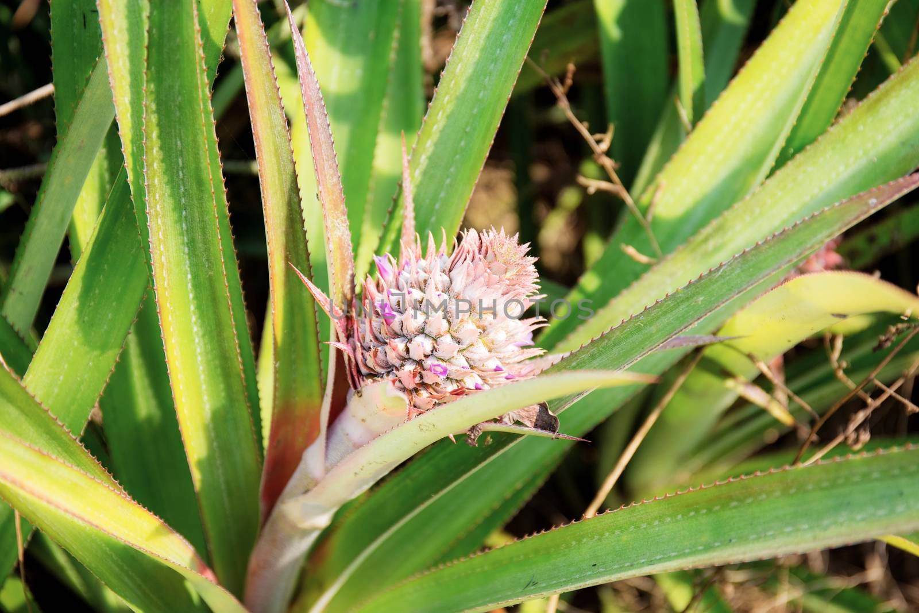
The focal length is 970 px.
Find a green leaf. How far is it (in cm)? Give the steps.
Pixel: (440, 428)
Opposite edges: (286, 502), (652, 378)
Span in pixels = √((652 − 286)² + (502 − 378)²) = 386 px
Real span ≈ 17.0 cm
Depth = focal length × real span / span in pixels = 970 × 17.0 / 386 = 42.7 cm
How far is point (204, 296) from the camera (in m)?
0.515
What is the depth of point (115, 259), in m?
0.545
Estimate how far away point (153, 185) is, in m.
0.484
